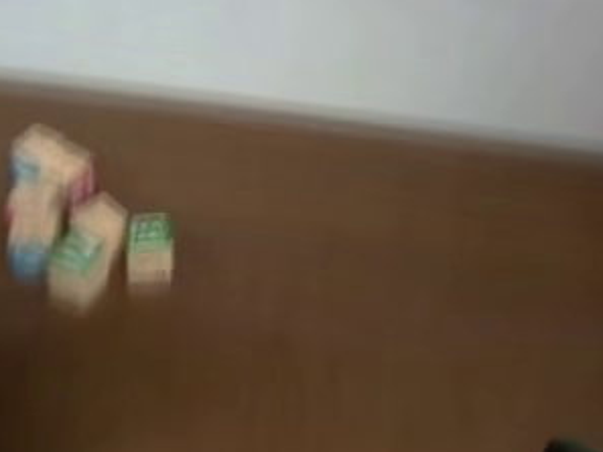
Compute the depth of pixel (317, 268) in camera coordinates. 488 mm
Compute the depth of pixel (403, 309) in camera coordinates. 470 mm
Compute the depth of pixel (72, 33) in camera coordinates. 580 mm
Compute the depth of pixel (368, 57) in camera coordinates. 587 mm
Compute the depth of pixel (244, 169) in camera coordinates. 558 mm
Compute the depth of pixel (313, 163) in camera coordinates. 574 mm
